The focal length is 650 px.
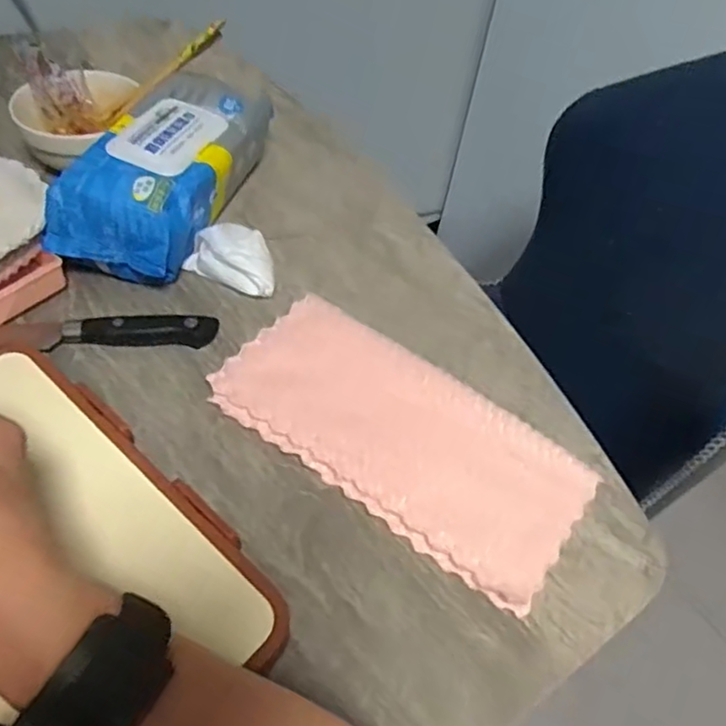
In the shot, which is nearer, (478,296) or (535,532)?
(535,532)

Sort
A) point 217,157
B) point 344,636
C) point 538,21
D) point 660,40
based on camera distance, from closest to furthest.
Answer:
point 344,636
point 217,157
point 660,40
point 538,21

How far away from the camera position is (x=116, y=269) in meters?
0.469

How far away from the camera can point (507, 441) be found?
425mm

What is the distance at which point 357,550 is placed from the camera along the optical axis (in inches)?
14.75

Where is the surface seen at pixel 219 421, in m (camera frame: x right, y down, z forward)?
(-0.093, 0.037, 0.419)

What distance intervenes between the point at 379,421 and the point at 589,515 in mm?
141

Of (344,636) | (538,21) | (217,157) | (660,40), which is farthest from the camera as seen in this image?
(538,21)

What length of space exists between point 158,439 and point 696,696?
108.5 cm

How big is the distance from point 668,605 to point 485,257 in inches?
27.71

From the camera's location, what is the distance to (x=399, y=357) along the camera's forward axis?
0.449 meters

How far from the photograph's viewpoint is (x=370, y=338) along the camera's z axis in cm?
45.7

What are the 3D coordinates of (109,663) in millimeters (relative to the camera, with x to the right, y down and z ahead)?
(-93, 109, 237)

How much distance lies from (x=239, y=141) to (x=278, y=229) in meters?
0.079

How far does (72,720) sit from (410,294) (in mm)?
368

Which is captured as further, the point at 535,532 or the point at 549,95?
the point at 549,95

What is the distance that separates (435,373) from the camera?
44.4 centimetres

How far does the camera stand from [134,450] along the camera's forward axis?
38.0 cm

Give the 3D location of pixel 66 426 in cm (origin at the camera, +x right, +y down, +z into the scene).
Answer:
(-17.4, 3.7, 37.5)

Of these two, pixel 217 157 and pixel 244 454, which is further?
pixel 217 157

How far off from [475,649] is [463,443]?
0.122 m

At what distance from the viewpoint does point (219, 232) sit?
50.8 cm

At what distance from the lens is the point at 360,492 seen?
392 mm
